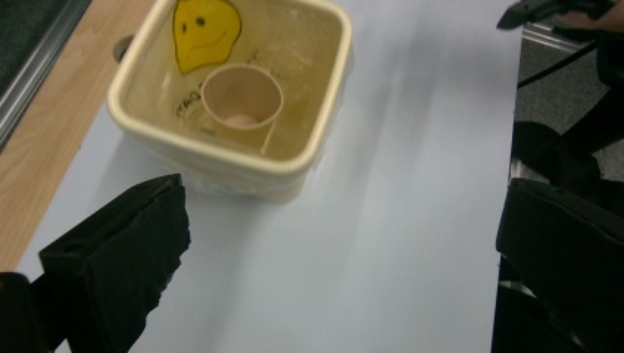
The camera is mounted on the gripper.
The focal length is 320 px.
what is distance of the cup at (243, 100) to the camera
Round it. Write numbers in words.
Thirty-seven centimetres
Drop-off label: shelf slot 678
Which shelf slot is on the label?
The label gives shelf slot 678.
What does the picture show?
A cream-coloured square container with a round cup-like object and a yellow smiley face inside sits on a white surface, with dark gripper fingers on either side.
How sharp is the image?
The image is somewhat blurry and grainy.
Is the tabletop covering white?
Yes, it's white.
Estimate depth: point (492, 255). Round it. Write numbers in words.
Thirty-six centimetres
From this vantage point, how far off is point (342, 111)? Round it. Write numbers in words.
Forty centimetres
camera to the bin at (309, 161) distance pls
Round it. Write numbers in words.
Twenty-three centimetres
